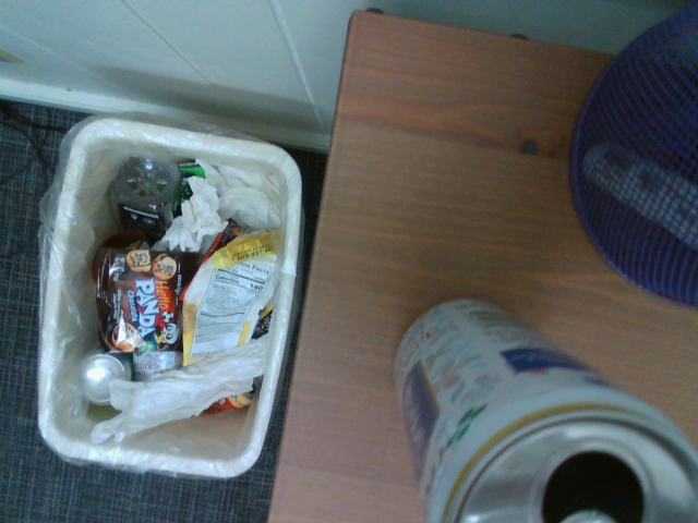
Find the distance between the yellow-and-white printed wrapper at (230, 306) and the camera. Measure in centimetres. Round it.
approximately 67 centimetres
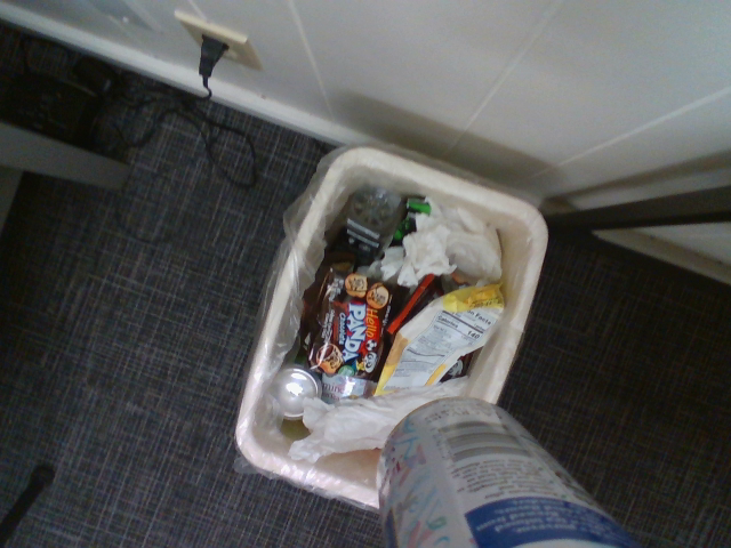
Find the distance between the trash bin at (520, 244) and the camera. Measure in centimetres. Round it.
approximately 66 centimetres
